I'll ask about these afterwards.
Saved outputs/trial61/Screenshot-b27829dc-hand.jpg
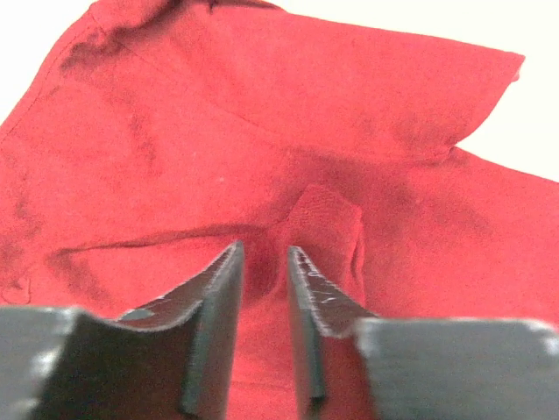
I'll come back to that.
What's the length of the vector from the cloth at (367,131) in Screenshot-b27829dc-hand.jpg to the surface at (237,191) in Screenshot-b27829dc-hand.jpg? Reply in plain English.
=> I'd say 88 mm.
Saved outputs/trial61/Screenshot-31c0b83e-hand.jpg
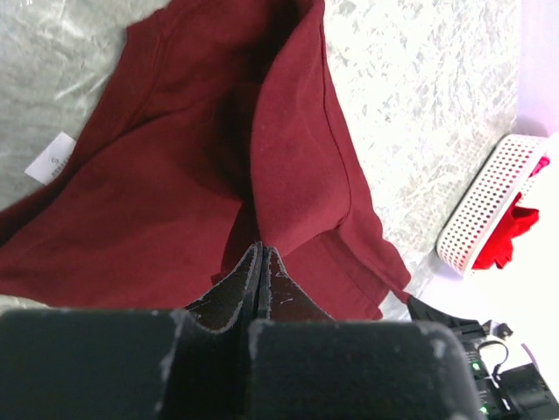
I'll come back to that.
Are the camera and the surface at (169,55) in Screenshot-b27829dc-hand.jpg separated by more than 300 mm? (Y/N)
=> N
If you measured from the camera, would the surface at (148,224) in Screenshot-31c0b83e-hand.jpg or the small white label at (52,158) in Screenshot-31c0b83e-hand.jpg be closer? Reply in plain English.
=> The small white label at (52,158) in Screenshot-31c0b83e-hand.jpg sits closer.
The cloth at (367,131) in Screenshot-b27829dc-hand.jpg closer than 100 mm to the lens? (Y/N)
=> N
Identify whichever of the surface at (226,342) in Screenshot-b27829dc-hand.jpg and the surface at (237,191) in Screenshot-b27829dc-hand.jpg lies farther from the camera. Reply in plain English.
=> That's the surface at (237,191) in Screenshot-b27829dc-hand.jpg.
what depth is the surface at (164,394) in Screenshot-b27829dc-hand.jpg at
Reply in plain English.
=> 60 mm.
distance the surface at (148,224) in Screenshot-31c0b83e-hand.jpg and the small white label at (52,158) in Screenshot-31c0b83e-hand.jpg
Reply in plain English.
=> The distance is about 74 mm.
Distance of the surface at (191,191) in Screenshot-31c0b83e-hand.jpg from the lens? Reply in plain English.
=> About 257 mm from the camera.
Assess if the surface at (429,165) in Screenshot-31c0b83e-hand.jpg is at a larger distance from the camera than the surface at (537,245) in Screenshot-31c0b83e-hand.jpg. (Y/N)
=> N
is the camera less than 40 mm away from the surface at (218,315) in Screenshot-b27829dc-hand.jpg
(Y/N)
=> N
